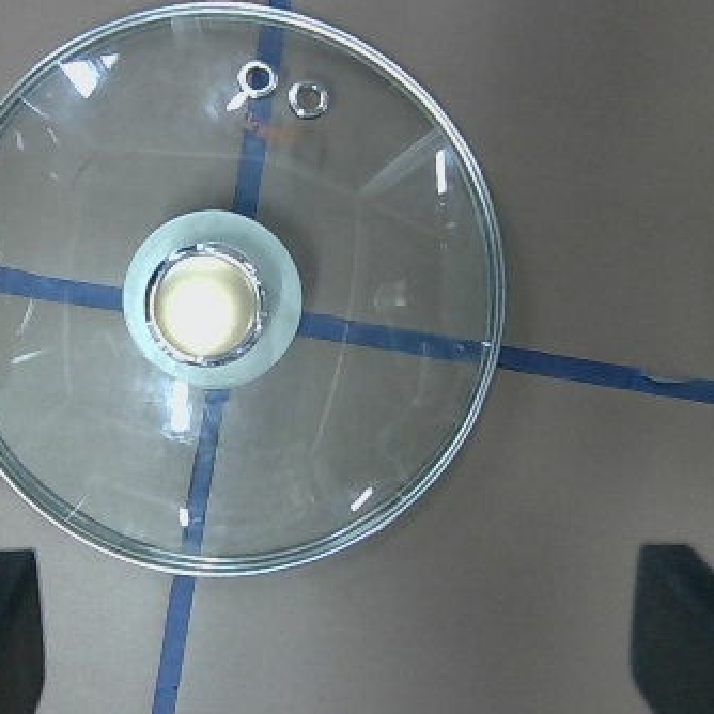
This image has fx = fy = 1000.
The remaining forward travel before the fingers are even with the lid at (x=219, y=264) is 20.6 cm.
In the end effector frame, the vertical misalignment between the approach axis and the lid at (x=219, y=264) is 2.3 cm up.
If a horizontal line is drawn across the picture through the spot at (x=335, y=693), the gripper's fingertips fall above it.
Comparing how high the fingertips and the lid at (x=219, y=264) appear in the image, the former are lower.
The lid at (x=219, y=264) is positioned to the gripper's left.
